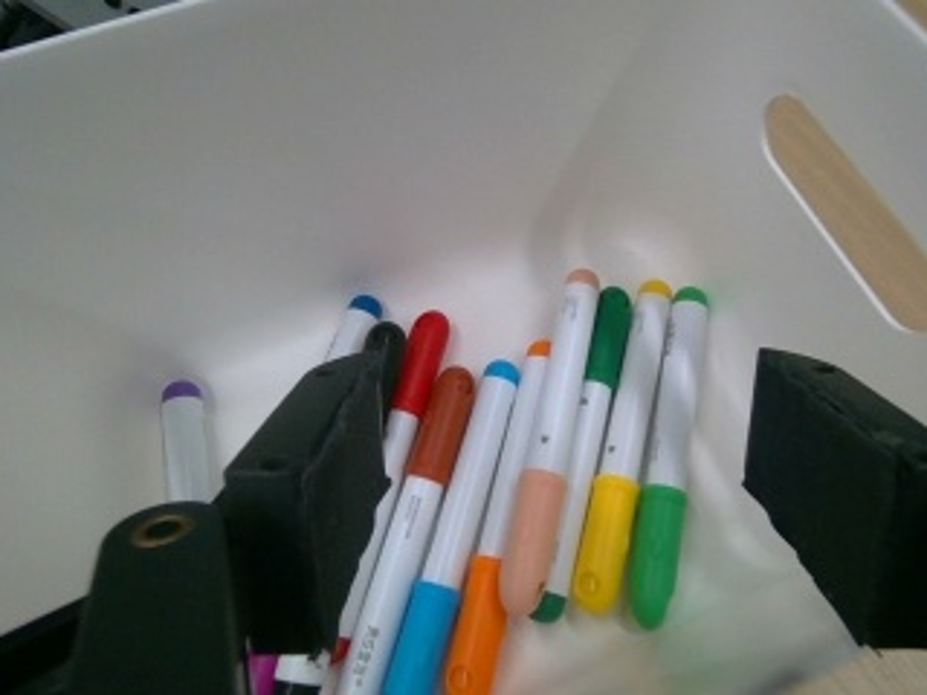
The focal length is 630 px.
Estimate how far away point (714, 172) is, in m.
0.225
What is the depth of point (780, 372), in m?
0.093
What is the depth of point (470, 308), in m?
0.275
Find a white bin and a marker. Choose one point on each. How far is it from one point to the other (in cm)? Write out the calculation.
White bin: at (195, 169), depth ≈ 18.7 cm
Marker: at (612, 496), depth ≈ 22.8 cm
Difference in the image plane ≈ 16.9 cm
Depth difference = 22.8 − 18.7 = 4.1 cm
Distance = √(difference in the image plane² + depth difference²) = √(16.9² + 4.1²) = 17.4 cm
